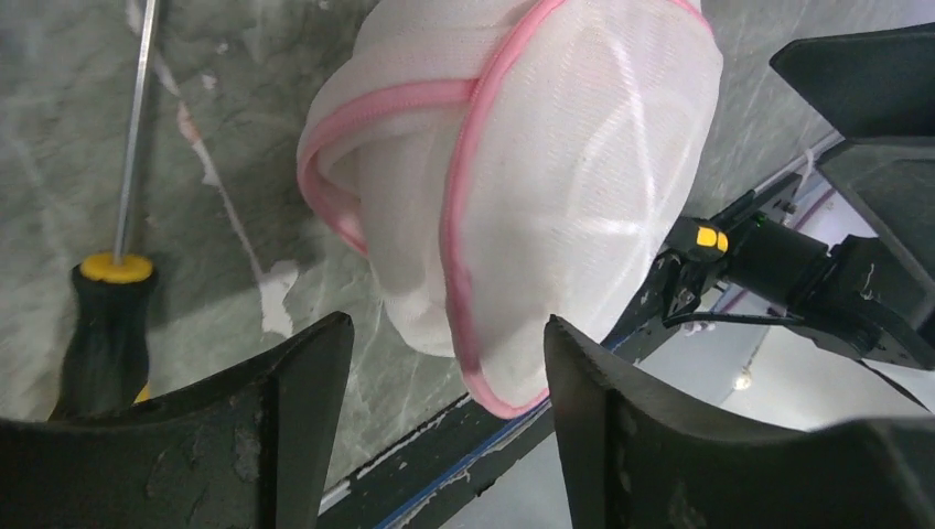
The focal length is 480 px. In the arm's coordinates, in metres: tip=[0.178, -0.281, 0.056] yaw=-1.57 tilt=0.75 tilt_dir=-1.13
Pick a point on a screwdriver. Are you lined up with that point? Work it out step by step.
Screwdriver: at (105, 364)
Where the gripper would land, going straight down: (446, 323)
Offset right in the picture: about -0.084 m
Offset up in the picture: about 0.011 m (measured in the arm's xy plane; from this camera angle, the point appears below the landing spot)
Picture right, in the arm's axes = (cos(yaw), sin(yaw)) = (cos(-1.57), sin(-1.57)) = (0.001, -1.000)
Picture up, in the arm's axes = (-sin(yaw), cos(yaw)) = (1.000, 0.001)
Move = offset right * picture right + offset up * picture up = -0.084 * (0.001, -1.000) + 0.011 * (1.000, 0.001) = (0.011, 0.084) m
Target = tip + move = (0.178, -0.281) + (0.011, 0.084) = (0.189, -0.197) m
Distance to move = sqrt(0.011^2 + 0.084^2) = 0.085 m
Lined up (within 0.02 m)? 0.085 >= 0.02, so no
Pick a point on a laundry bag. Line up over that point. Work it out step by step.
Laundry bag: at (511, 115)
Where the gripper would land, going straight down: (446, 323)
Offset right in the picture: about 0.017 m
Offset up in the picture: about 0.064 m
Picture right, in the arm's axes = (cos(yaw), sin(yaw)) = (cos(-1.57), sin(-1.57)) = (0.001, -1.000)
Picture up, in the arm's axes = (-sin(yaw), cos(yaw)) = (1.000, 0.001)
Move = offset right * picture right + offset up * picture up = 0.017 * (0.001, -1.000) + 0.064 * (1.000, 0.001) = (0.064, -0.017) m
Target = tip + move = (0.178, -0.281) + (0.064, -0.017) = (0.242, -0.298) m
Distance to move = sqrt(0.064^2 + (-0.017)^2) = 0.066 m
Lined up before the move (within 0.02 m)? 0.066 >= 0.02, so no
